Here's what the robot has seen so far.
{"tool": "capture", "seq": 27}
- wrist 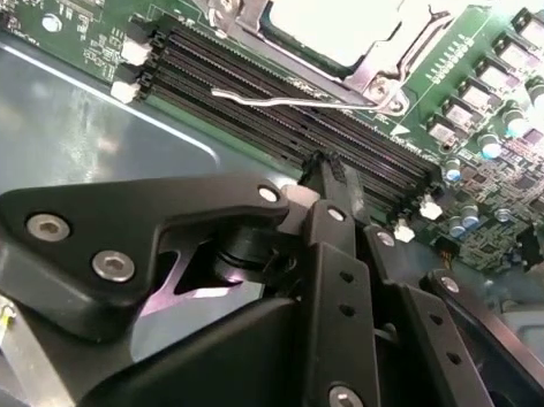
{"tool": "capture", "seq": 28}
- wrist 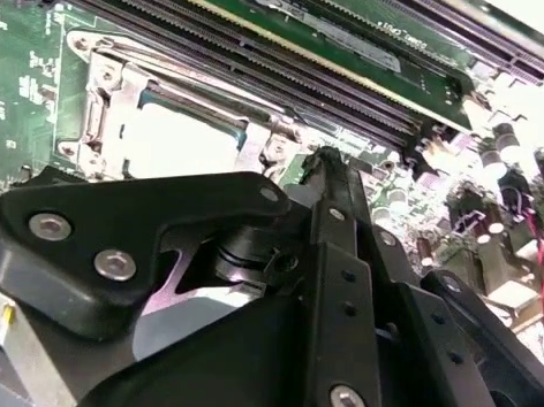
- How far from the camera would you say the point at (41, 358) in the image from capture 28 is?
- about 6.9 cm
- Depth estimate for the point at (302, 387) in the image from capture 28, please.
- about 6.3 cm
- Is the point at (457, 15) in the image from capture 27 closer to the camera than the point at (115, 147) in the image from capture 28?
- yes
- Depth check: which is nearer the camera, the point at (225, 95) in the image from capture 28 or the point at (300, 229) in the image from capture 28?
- the point at (300, 229) in the image from capture 28
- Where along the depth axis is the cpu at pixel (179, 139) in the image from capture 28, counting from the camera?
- about 18.7 cm
